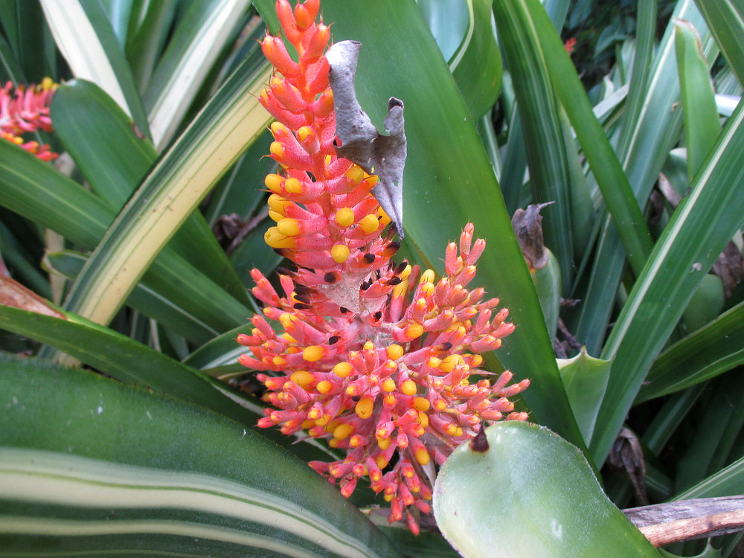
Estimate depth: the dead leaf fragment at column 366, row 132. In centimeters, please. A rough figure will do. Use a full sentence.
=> Relative to the camera, the dead leaf fragment at column 366, row 132 sits at a depth of 31 centimeters.
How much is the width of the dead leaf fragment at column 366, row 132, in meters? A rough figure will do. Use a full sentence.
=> For the dead leaf fragment at column 366, row 132, the width is 0.03 meters.
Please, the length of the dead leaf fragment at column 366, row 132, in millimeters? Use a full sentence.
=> At its longest, the dead leaf fragment at column 366, row 132 measures roughly 100 millimeters.
